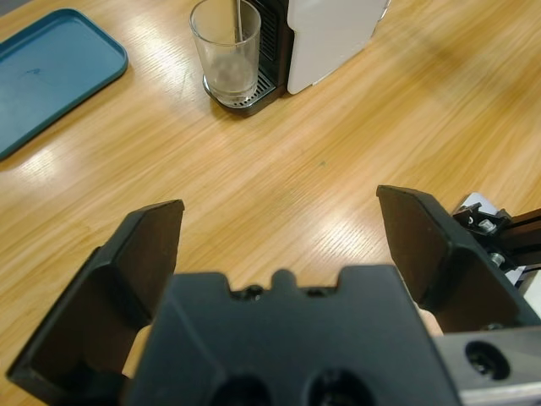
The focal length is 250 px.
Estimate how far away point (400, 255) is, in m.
0.102
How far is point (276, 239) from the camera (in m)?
0.307
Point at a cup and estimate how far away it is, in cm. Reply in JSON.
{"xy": [226, 25], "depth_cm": 29.2}
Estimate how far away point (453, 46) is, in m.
0.435
